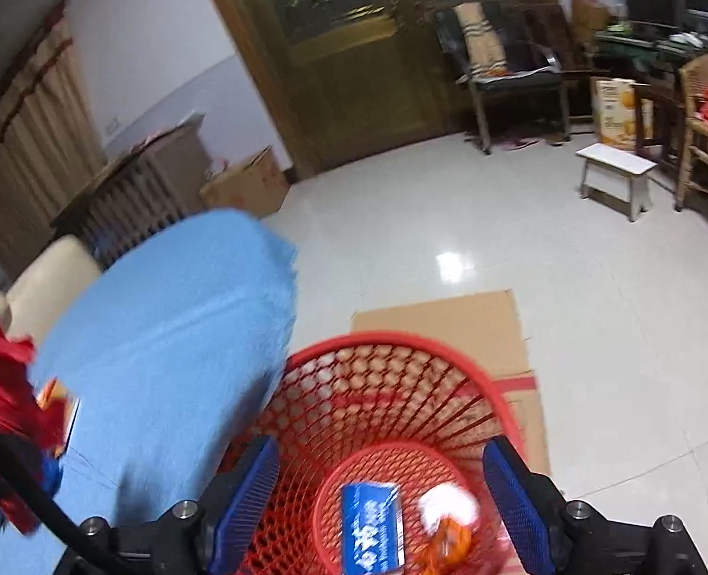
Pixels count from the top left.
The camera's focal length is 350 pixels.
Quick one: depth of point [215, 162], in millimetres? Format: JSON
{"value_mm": 2354}
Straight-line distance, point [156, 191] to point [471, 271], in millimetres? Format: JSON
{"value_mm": 1868}
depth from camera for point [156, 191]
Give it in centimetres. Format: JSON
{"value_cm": 188.5}
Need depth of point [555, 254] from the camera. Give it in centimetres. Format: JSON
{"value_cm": 106.7}
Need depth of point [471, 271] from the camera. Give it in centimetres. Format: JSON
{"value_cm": 115.2}
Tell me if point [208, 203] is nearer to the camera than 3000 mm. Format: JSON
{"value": true}
